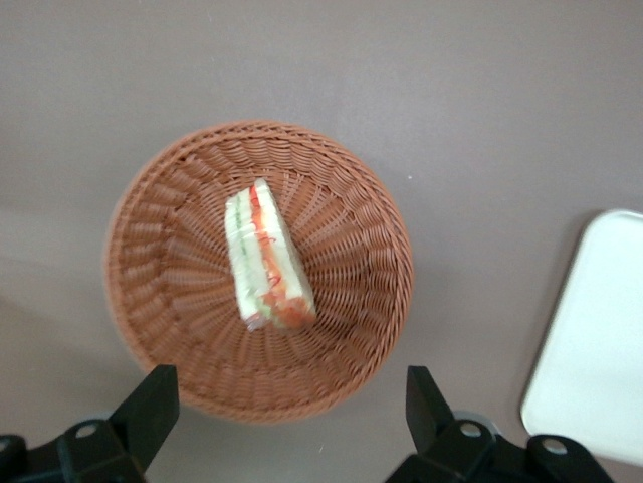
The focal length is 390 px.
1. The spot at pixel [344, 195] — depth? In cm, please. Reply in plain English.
The spot at pixel [344, 195] sits about 39.1 centimeters away.
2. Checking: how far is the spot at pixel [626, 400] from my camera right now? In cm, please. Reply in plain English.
43.5 centimeters from the camera.
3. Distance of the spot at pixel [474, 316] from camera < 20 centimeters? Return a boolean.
false
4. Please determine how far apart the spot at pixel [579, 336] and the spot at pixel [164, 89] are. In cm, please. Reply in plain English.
Somewhere around 51.4 centimeters.
